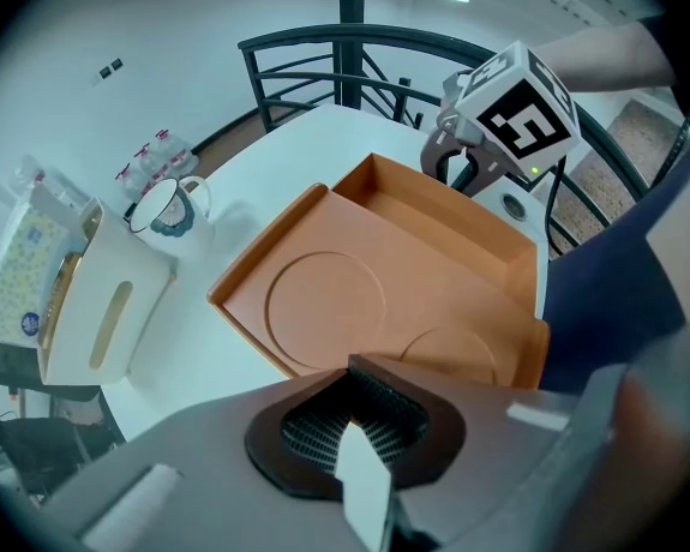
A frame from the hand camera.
> What depth does the camera see the point at (293, 233) at, in m? Answer in a sentence.
The point at (293, 233) sits about 0.126 m away.
> Along the viewing direction, how far away is the point at (421, 209), in m? Answer in a sentence.
I'd estimate 0.206 m.
> How much farther off is the point at (395, 143) than the point at (450, 131), in m? Tell me briefly.
Just about 0.161 m.
> Depth-wise, the point at (507, 238) or the point at (443, 119): which comes first? Answer in a sentence.
It looks like the point at (443, 119) is nearer.
> Can you measure the point at (293, 233) to the point at (443, 119), in m? Tell me briefly.
Around 0.164 m.
> Estimate how far from the lens the point at (328, 199) is. (in m) Tell me briefly.
About 0.138 m.
